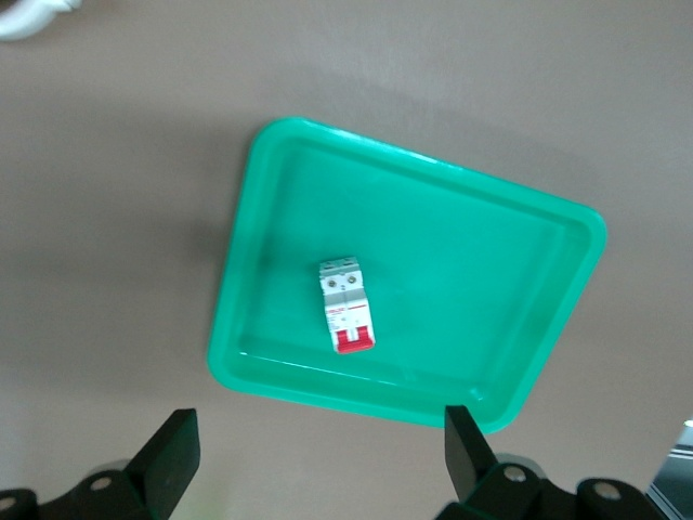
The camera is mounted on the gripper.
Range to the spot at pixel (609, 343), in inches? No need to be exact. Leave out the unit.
18

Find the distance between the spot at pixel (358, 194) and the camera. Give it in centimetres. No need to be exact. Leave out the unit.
38

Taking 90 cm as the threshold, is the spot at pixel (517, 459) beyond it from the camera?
No

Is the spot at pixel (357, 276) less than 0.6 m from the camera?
Yes

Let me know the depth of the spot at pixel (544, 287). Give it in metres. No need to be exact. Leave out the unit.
0.42

